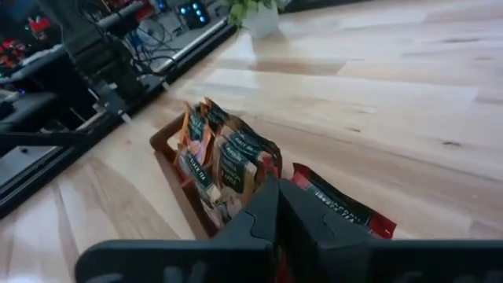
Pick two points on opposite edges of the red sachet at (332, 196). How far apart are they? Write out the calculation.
Physical size ≈ 6.1 cm
Edges: (293, 171), (392, 235)
Size in the image = √((392 − 293)² + (235 − 171)²) = 118 px
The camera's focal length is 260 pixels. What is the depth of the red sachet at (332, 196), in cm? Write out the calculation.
Depth = focal length × physical size ÷ size in the image = 260 × 6.1 ÷ 118 = 13.4 cm
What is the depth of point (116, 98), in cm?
53.1
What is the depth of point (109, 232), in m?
0.293
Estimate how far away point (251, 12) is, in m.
0.469
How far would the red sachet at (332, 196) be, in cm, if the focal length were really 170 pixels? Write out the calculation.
Depth = focal length × physical size ÷ size in the image = 170 × 6.1 ÷ 118 = 8.8 cm
